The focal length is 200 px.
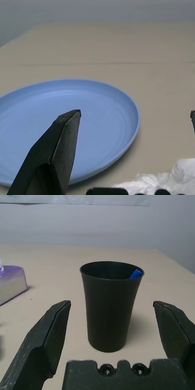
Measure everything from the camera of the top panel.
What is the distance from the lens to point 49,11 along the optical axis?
3.898 ft

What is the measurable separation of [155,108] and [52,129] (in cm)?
21.1

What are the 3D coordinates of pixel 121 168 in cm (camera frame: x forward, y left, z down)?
(18.9, -2.3, 7.0)

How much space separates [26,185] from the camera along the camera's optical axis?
68 millimetres

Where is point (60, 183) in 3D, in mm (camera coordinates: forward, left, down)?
(83, 15, 36)

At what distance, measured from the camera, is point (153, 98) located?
0.984ft

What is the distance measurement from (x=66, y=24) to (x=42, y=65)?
1.892ft

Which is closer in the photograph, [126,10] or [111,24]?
[111,24]

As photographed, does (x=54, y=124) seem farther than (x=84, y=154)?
No

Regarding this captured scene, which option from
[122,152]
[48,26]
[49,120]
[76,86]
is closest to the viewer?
[122,152]

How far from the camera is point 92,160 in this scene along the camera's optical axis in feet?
0.625

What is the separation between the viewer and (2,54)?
538mm

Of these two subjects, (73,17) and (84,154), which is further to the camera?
(73,17)

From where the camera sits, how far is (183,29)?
77.5 cm

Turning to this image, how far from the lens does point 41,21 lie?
1230 millimetres

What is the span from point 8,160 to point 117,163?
0.346 feet

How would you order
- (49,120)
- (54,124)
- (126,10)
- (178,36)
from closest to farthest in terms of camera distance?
(54,124)
(49,120)
(178,36)
(126,10)

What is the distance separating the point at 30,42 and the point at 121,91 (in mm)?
478

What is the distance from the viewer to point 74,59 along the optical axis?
47.9 centimetres

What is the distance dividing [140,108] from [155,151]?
8.5 cm

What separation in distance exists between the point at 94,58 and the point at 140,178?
354 millimetres

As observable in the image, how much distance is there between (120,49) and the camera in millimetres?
539

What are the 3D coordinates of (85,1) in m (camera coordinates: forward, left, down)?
(1.120, 0.068, -0.555)
